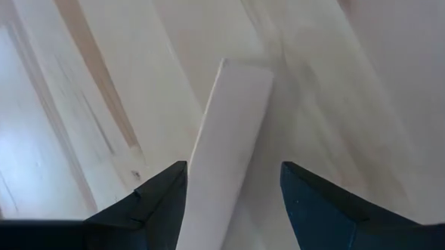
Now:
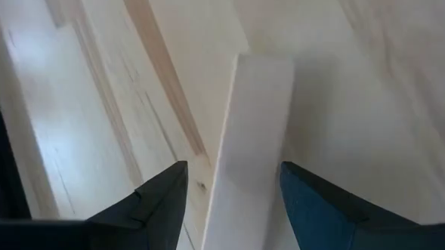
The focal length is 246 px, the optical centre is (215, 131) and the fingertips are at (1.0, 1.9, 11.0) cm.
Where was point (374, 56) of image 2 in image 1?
[272, 50]
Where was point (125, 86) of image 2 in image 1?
[62, 86]
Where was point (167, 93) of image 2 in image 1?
[101, 92]
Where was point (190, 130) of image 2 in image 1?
[124, 125]
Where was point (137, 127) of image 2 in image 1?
[75, 125]
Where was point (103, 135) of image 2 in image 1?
[43, 135]
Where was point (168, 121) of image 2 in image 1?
[103, 118]
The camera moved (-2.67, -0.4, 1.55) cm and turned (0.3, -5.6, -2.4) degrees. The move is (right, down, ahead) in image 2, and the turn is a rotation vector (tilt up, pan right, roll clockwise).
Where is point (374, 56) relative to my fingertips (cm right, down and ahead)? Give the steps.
In image 1: (272, 50)
Lens distortion: small
Without the rotation = (272, 50) rotated by (-0.3, 5.6, 2.4) degrees = (301, 52)
Disparity in x = 301 − 374 = -73 px
Pixels from centre = 301 − 215 = 86 px
Depth = (focal length × move right − pixels from centre × move ahead) / disparity = (246 × (-2.67) − 86 × 1.55) / (-73) = (-656.82 − 133.3) / (-73) = -790.12 / (-73) = 10.8 cm
Right of the camera ≈ 7.1 cm
Down from the camera ≈ -3.4 cm
From the fingertips = (right, down, depth) − fingertips = (7.1, -3.4, 10.8) − (1.0, 1.9, 11.0) = (6.1, -5.3, -0.2) cm
Between the fingers? no
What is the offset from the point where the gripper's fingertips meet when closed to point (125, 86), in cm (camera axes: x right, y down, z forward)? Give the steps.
In image 1: (62, 86)
Lens distortion: small
Without the rotation = (62, 86) rotated by (-0.3, 5.6, 2.4) degrees = (95, 84)
Disparity in x = 95 − 125 = -30 px
Pixels from centre = 95 − 215 = -120 px
Depth = (focal length × move right − pixels from centre × move ahead) / disparity = (246 × (-2.67) − (-120) × 1.55) / (-30) = (-656.82 − (-186)) / (-30) = -470.82 / (-30) = 15.7 cm
Right of the camera = (x − centre x) × depth / focal length = (125 − 215) × 15.7 / 246 = -5.7 cm
Down from the camera = (y − centre y) × depth / focal length = (86 − 131) × 15.7 / 246 = -2.9 cm
From the fingertips = (right, down, depth) − fingertips = (-5.7, -2.9, 15.7) − (1.0, 1.9, 11.0) = (-6.7, -4.8, 4.7) cm
Between the fingers? no
